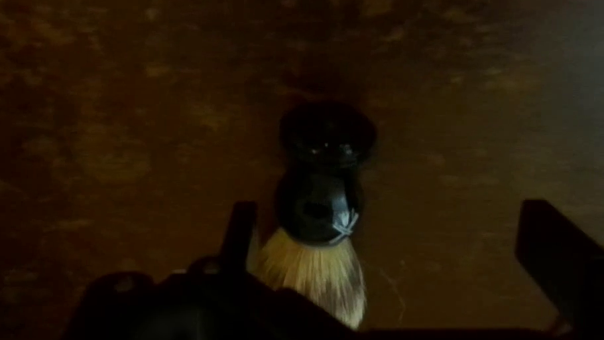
<question>Work out which of the brush at [318, 204] and the point at [463, 273] is closer to the camera.</question>
<answer>the brush at [318, 204]</answer>
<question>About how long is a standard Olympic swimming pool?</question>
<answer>About 50 metres</answer>
<question>Tell me how far it is between the point at [421, 27] and the point at [164, 337]. In centimetres, please.</question>
<answer>13.2 cm</answer>
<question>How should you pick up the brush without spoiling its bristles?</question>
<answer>Grip it gently by the handle</answer>
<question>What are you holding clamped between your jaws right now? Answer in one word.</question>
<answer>Nothing</answer>
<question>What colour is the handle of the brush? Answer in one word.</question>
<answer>Black</answer>
<question>Verify: the point at [164, 337] has smaller depth from the camera than the point at [565, 309].</question>
<answer>yep</answer>
